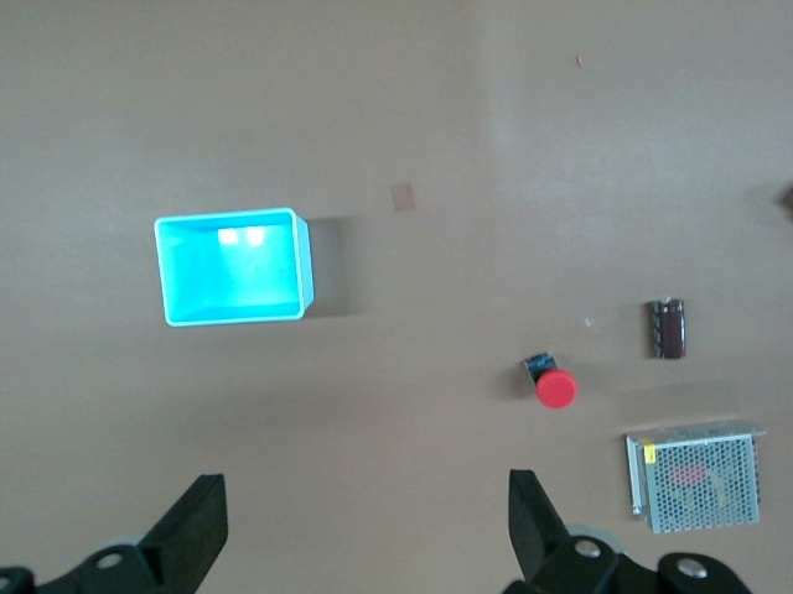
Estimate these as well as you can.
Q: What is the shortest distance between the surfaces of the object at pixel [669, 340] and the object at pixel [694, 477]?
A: About 82 millimeters
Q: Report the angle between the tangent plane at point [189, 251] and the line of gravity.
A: About 7 degrees
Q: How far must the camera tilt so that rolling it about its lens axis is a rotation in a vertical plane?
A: About 82 degrees
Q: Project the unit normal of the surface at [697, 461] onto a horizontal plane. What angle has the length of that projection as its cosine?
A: About 88 degrees
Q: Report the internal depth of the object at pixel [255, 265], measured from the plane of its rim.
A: About 67 millimeters
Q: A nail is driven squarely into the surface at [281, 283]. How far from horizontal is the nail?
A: About 89 degrees
